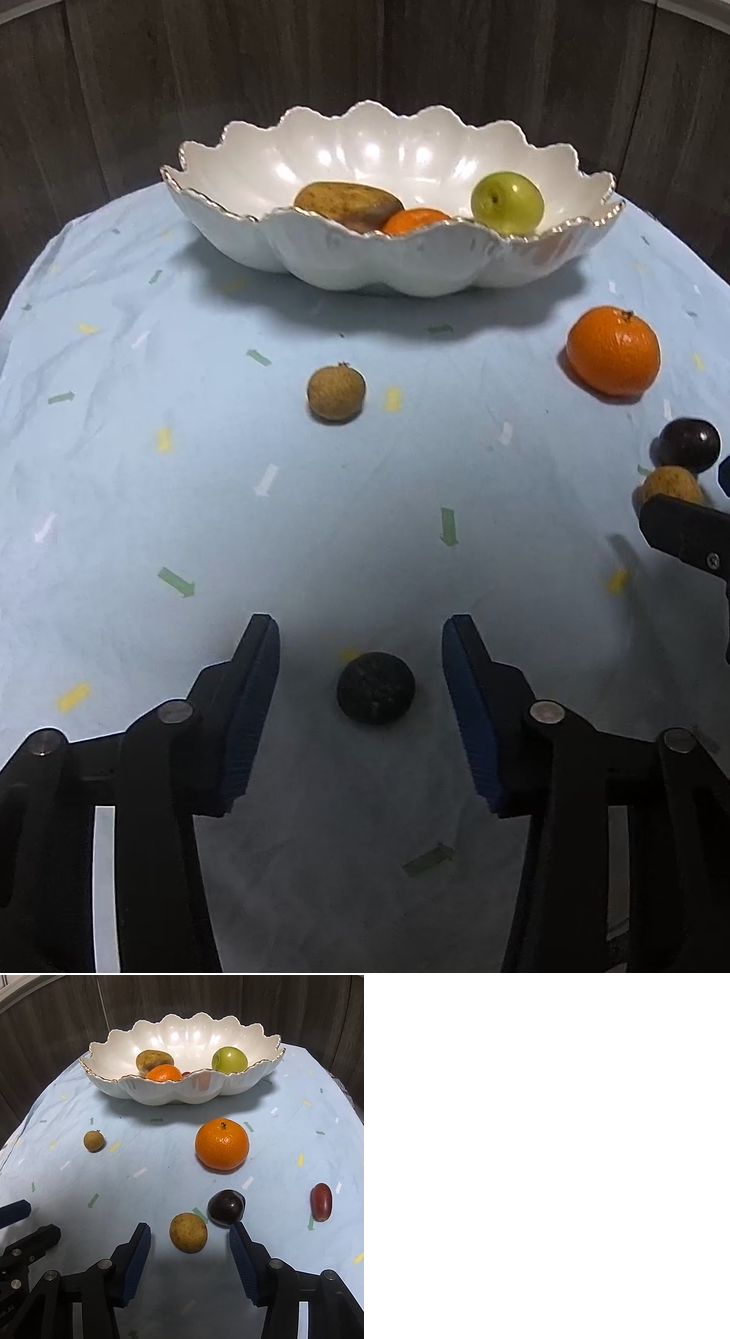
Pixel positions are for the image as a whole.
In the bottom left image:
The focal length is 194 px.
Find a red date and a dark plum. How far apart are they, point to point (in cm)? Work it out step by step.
Red date: pixel (321, 1201), depth ≈ 12.9 cm
Dark plum: pixel (226, 1205), depth ≈ 12.6 cm
Offset across the image ≈ 8.3 cm
Depth offset = 12.9 − 12.6 = 0.3 cm
Distance = √(offset across the image² + depth offset²) = √(8.3² + 0.3²) = 8.3 cm
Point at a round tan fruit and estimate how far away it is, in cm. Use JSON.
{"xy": [188, 1232], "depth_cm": 11.9}
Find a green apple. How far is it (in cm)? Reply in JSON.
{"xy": [229, 1059], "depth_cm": 20.5}
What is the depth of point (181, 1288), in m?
0.12
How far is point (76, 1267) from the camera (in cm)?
12.5
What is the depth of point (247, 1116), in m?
0.20
